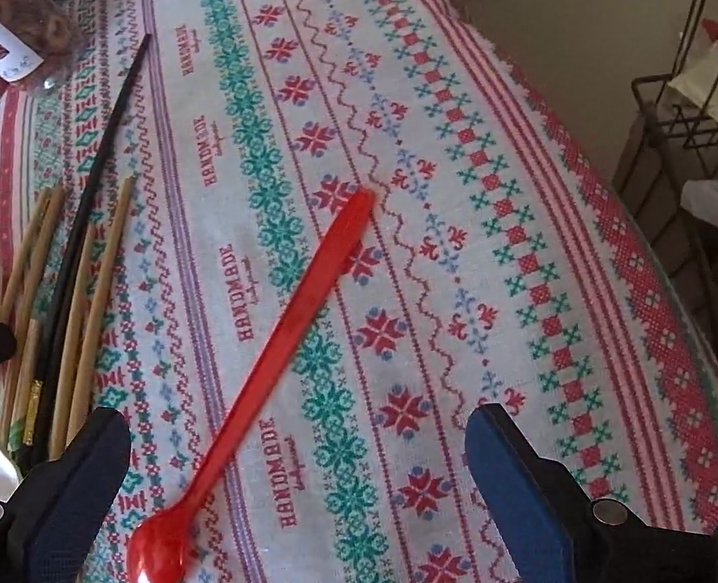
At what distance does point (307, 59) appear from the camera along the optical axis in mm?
212

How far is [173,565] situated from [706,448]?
19.7 centimetres

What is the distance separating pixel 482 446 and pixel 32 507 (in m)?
0.09

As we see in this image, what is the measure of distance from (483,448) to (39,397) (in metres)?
0.20

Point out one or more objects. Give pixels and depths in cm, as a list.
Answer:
- red spoon (269, 356): 18.0 cm

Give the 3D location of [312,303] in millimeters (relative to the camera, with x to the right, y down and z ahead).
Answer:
(-17, 4, 181)

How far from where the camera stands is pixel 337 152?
0.20 meters

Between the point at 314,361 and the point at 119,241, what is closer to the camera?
the point at 314,361

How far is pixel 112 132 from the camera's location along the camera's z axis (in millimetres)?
225

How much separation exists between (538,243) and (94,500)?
0.15m

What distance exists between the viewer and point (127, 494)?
0.584 feet

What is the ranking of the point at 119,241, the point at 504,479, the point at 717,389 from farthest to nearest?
the point at 119,241 → the point at 717,389 → the point at 504,479

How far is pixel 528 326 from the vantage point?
16.0 centimetres

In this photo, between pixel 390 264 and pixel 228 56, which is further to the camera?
pixel 228 56

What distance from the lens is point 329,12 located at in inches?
8.55

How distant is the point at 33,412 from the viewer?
191mm

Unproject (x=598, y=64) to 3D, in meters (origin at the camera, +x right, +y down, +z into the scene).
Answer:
(0.311, -0.279, 0.525)

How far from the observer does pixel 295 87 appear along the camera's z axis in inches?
8.22
